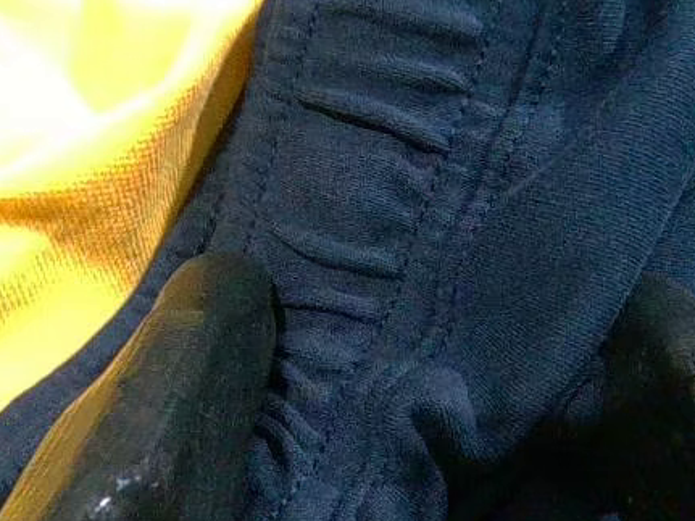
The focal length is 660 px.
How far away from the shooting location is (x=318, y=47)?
0.11m

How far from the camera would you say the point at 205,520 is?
0.07 metres

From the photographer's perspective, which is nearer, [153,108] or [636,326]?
[636,326]

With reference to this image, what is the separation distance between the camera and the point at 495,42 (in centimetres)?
9.9

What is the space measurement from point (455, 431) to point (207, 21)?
80 millimetres

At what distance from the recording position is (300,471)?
3.56 inches

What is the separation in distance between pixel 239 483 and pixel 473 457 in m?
0.03

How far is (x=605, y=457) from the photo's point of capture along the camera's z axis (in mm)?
89

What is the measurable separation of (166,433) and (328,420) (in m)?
0.04

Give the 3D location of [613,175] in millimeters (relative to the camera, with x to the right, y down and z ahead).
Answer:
(37, -12, 89)

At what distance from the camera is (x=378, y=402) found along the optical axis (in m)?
0.09

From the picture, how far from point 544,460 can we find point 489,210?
39 mm

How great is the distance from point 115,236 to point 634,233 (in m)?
0.08

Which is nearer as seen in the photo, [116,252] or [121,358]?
[121,358]

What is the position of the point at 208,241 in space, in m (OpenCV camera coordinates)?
(-0.023, -0.003, 0.109)

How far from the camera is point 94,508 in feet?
0.18

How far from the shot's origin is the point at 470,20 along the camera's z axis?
9.9 centimetres

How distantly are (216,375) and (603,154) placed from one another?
61 millimetres

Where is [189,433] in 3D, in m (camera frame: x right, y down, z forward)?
(-0.015, 0.017, 0.064)

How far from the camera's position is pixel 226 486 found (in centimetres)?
7.7
